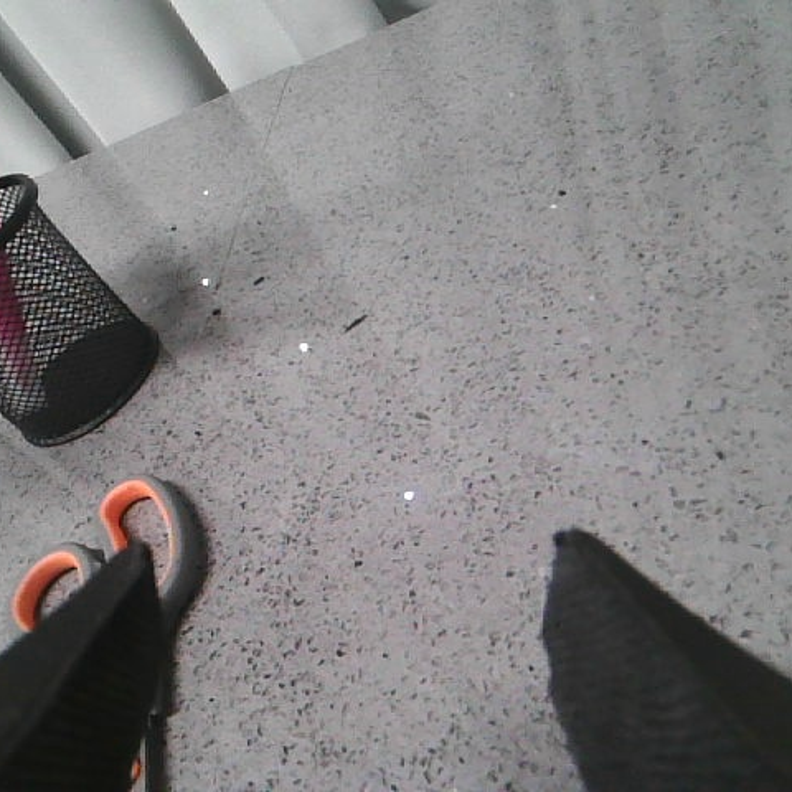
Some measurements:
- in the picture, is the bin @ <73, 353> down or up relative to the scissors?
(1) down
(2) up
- (2)
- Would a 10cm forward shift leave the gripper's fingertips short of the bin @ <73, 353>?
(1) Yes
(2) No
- (1)
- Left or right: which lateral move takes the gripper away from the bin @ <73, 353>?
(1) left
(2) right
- (2)
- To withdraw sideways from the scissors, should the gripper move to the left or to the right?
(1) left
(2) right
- (2)
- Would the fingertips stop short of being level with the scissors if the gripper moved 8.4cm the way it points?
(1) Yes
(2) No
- (1)
